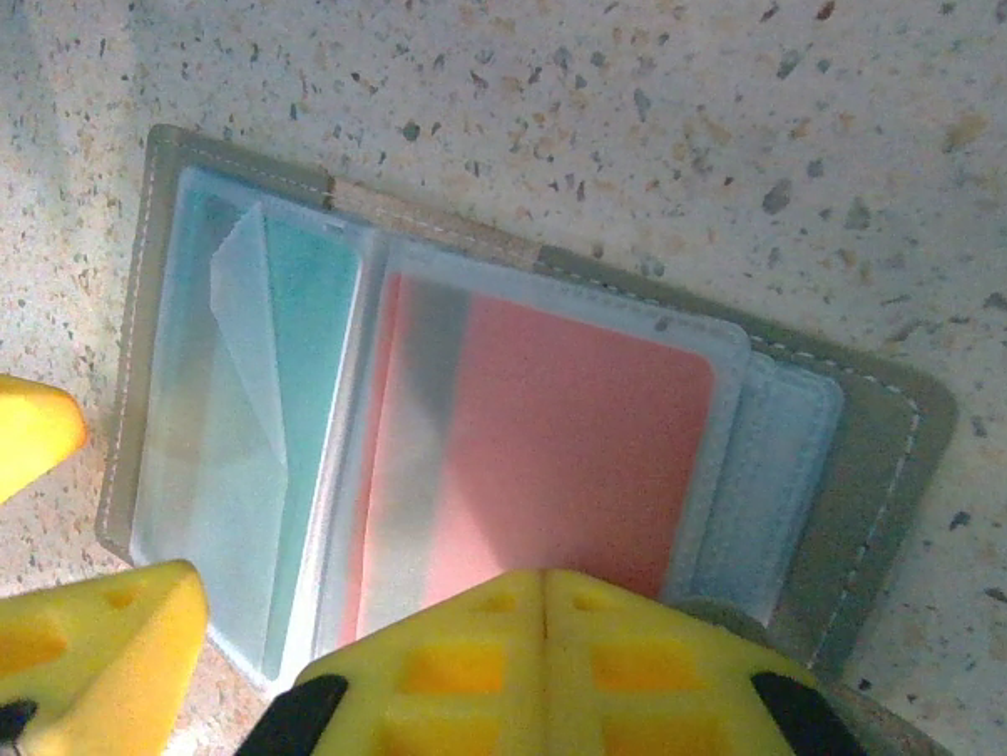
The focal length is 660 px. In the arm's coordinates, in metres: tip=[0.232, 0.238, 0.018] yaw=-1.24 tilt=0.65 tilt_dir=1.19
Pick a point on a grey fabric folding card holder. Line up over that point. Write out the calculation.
Grey fabric folding card holder: at (863, 422)
Spot straight below the gripper: (580, 579)
Gap right in the image ~ 0.039 m
Gap up in the image ~ 0.028 m
Image right, in the arm's axes = (cos(yaw), sin(yaw)) = (cos(-1.24), sin(-1.24)) = (0.325, -0.946)
Image up, in the arm's axes = (-sin(yaw), cos(yaw)) = (0.946, 0.325)
Move = gap right * image right + gap up * image up = 0.039 * (0.325, -0.946) + 0.028 * (0.946, 0.325) = (0.039, -0.028) m
Goal = tip + move = (0.232, 0.238) + (0.039, -0.028) = (0.271, 0.210) m
Distance to move = sqrt(0.039**2 + (-0.028)**2) = 0.048 m
Lined up before moving (within 0.02 m)? 0.048 >= 0.02, so no
